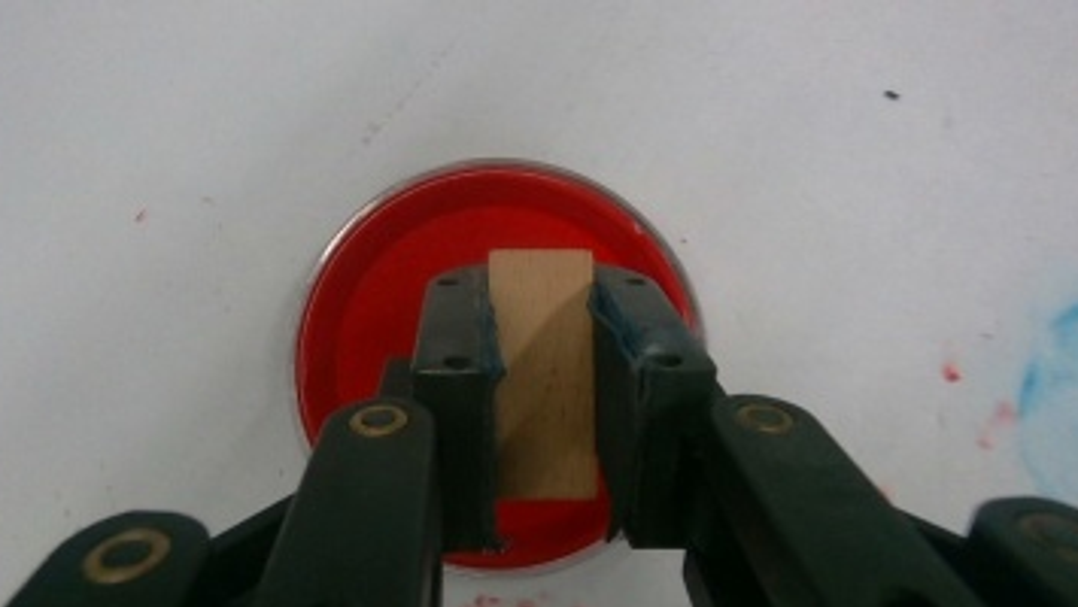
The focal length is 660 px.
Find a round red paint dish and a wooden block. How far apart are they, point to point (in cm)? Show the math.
Round red paint dish: at (475, 207), depth ≈ 13.0 cm
Wooden block: at (539, 280), depth ≈ 10.1 cm
Gap in the image plane ≈ 2.1 cm
Depth gap = 13.0 - 10.1 = 2.9 cm
Distance = sqrt(gap in the image plane^2 + depth gap^2) = sqrt(2.1^2 + 2.9^2) = 3.6 cm
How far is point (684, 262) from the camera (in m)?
0.139
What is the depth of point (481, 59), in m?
0.143
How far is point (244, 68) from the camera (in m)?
0.145
